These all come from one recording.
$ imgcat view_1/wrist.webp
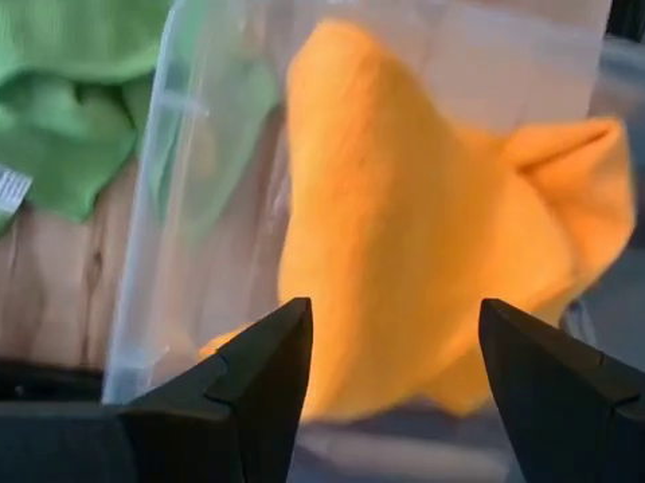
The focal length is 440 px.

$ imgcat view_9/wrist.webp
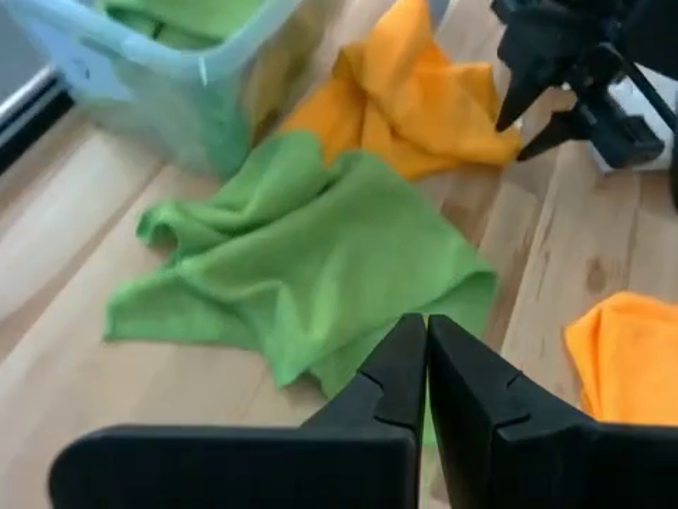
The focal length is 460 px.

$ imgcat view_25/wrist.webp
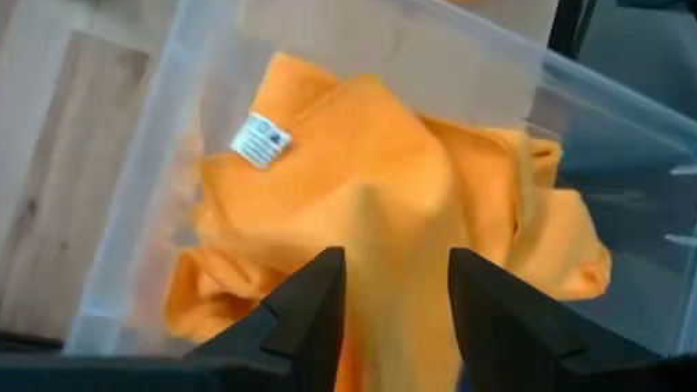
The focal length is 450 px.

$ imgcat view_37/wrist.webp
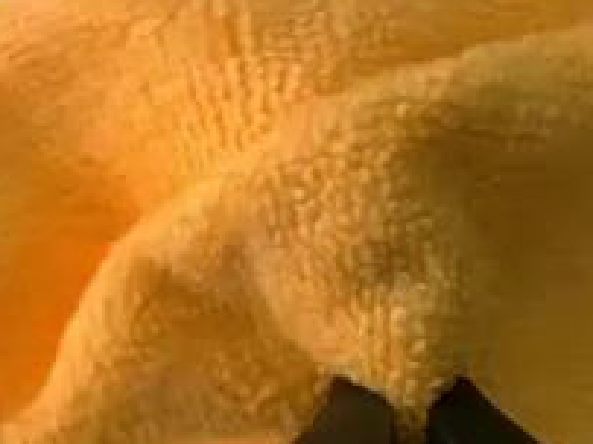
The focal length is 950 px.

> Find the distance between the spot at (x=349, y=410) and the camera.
Close to 9.3 cm.
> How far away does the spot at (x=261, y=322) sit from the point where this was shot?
Depth: 10.5 cm.
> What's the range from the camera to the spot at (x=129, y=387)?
I'd say 10.6 cm.
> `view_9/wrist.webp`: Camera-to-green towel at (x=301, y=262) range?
It's roughly 34.0 cm from the lens.
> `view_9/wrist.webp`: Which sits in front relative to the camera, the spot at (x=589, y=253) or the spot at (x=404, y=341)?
I'd say the spot at (x=404, y=341).
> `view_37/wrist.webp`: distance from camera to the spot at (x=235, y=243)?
10.1 cm.
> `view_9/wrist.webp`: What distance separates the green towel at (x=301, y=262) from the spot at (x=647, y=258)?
Close to 32.4 cm.
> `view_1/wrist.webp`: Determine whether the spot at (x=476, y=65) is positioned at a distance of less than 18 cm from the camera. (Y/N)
N.
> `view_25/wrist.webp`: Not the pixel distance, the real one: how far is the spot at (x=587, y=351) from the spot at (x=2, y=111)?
About 31.5 cm, straight-line.
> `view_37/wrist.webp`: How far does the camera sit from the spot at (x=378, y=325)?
The depth is 10.0 cm.
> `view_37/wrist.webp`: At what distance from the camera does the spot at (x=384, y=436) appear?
I'd say 8.6 cm.
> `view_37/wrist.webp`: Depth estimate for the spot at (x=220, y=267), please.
Roughly 10.2 cm.
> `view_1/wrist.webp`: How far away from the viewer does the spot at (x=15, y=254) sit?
That's 29.1 cm.
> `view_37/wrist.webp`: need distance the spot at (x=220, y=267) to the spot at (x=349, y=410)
About 2.1 cm.
